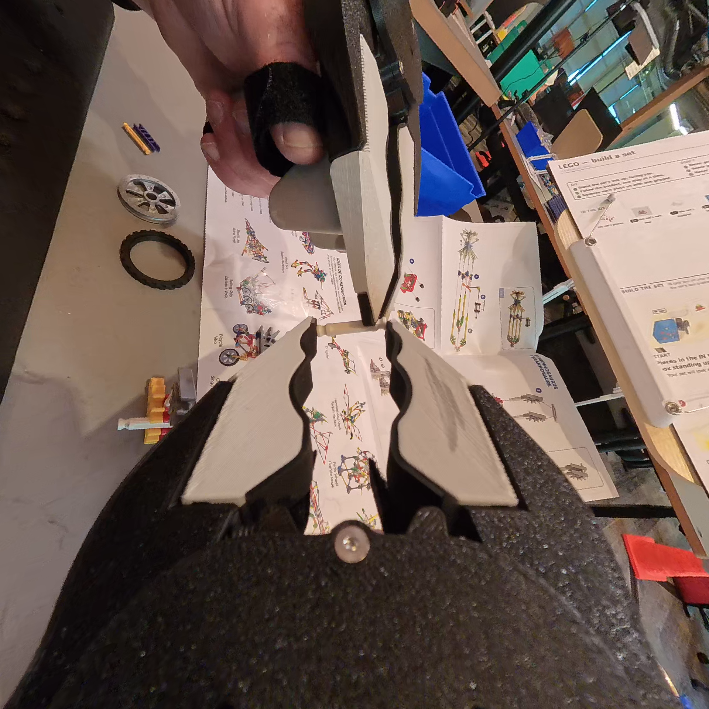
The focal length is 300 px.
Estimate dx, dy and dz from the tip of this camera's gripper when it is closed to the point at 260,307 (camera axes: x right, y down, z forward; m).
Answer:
(-0.079, -0.025, 0.097)

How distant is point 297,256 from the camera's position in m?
0.295

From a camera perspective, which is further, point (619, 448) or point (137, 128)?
point (619, 448)

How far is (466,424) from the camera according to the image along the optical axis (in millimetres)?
80

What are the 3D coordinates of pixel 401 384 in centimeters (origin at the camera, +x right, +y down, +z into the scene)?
(1.6, 1.0, 10.4)

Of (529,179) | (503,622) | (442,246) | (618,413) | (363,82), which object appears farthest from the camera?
(529,179)

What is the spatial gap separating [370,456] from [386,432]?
1.17 inches

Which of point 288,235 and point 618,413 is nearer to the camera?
point 288,235

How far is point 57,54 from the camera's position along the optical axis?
20.2 cm

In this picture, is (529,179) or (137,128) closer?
(137,128)

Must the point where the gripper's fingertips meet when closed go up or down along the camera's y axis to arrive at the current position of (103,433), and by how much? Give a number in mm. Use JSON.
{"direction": "down", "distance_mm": 58}

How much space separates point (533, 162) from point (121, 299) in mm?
2457

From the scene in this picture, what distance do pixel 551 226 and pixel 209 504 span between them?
201.8cm

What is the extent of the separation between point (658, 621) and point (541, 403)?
3388 mm

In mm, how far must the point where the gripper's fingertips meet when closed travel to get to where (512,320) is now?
334

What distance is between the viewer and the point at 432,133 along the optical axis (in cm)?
49.0

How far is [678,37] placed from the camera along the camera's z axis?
470.5 centimetres

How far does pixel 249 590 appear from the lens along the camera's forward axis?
0.046 meters

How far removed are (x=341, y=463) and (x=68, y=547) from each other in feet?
0.512

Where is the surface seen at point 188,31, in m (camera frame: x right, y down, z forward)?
(-0.081, -0.157, 0.145)

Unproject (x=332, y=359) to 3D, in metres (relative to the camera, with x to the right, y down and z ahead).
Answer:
(-0.020, 0.005, 0.271)

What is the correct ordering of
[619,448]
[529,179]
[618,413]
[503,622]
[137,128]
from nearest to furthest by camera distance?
[503,622] < [137,128] < [618,413] < [619,448] < [529,179]

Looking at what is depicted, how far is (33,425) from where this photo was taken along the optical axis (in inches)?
5.85

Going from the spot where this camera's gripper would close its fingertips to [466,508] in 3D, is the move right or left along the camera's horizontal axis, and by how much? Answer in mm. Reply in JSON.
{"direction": "right", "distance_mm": 23}

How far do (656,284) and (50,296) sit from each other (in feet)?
1.752

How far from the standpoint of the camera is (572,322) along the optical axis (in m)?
1.254

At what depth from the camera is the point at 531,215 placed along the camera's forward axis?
1866 millimetres
